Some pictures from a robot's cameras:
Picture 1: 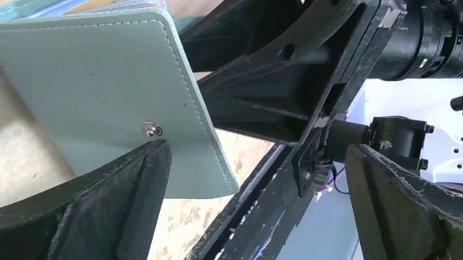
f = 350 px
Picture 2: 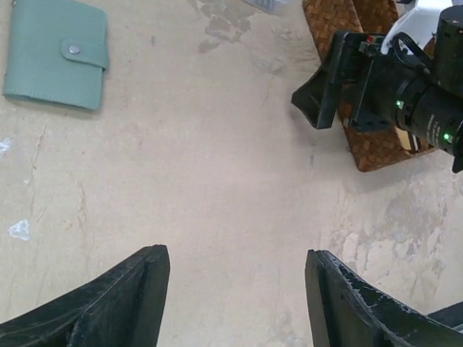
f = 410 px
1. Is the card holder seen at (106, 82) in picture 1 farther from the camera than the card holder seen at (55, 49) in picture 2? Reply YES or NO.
NO
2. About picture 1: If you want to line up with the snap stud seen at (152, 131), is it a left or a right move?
Left
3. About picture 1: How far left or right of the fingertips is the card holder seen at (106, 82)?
Left: 5.5 centimeters
